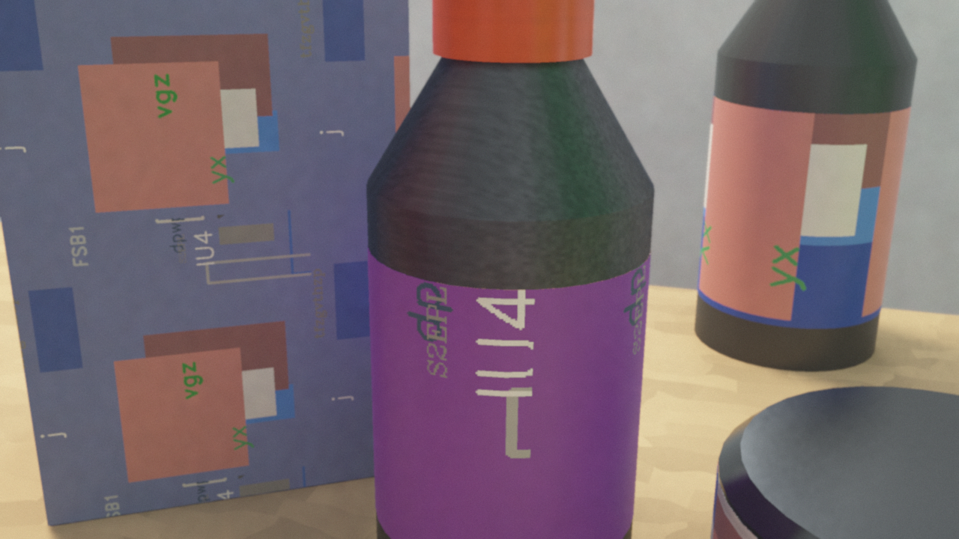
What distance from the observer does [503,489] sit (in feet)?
0.60

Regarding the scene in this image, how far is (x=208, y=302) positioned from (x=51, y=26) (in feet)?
0.22

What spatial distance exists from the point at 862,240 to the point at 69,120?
8.96 inches

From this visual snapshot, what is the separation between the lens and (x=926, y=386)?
12.09 inches

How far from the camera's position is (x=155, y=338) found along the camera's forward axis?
0.22 m

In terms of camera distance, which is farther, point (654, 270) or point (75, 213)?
point (654, 270)

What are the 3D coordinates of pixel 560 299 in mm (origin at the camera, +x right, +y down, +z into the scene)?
(14, 5, 173)

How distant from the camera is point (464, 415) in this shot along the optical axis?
0.592 feet

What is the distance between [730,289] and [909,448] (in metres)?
0.13

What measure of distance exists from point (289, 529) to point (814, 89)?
19.1 cm

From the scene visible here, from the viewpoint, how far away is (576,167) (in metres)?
0.17

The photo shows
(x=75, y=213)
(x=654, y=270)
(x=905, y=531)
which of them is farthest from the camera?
(x=654, y=270)

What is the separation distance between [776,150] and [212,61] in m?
0.17

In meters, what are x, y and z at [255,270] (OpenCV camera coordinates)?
(-0.051, 0.000, 0.226)

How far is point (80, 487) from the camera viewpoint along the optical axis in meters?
0.23

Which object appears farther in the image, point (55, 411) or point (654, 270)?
point (654, 270)

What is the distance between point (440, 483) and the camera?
18.7cm

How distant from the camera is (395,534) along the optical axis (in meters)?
0.20

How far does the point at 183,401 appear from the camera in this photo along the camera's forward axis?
0.23m

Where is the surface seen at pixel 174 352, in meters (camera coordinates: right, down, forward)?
(-0.070, 0.019, 0.227)

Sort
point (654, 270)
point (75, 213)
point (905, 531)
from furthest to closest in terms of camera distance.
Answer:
point (654, 270) → point (75, 213) → point (905, 531)

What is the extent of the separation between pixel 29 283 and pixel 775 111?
0.21 meters
